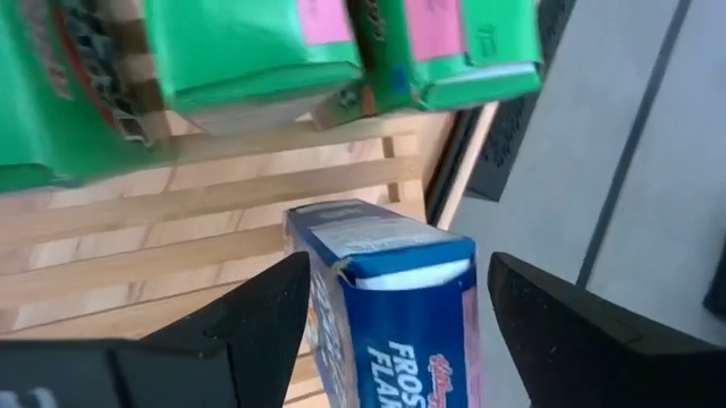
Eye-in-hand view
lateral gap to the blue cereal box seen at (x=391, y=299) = Left 4 mm.
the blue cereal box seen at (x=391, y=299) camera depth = 88 mm.
